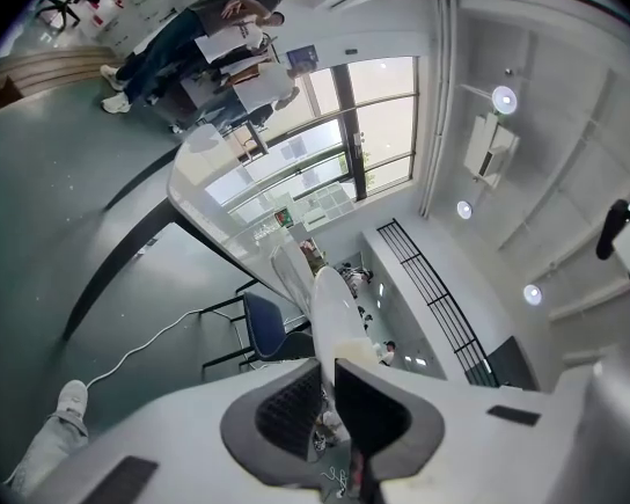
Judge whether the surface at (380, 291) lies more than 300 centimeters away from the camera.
Yes.

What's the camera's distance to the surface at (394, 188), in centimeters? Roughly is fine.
Maybe 501 centimeters.

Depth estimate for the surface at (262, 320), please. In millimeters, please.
I'd say 934 millimeters.

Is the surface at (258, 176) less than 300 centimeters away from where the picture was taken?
No.

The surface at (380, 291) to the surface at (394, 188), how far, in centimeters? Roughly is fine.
roughly 360 centimeters

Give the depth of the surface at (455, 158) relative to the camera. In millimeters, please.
The surface at (455, 158) sits about 4120 millimeters away.

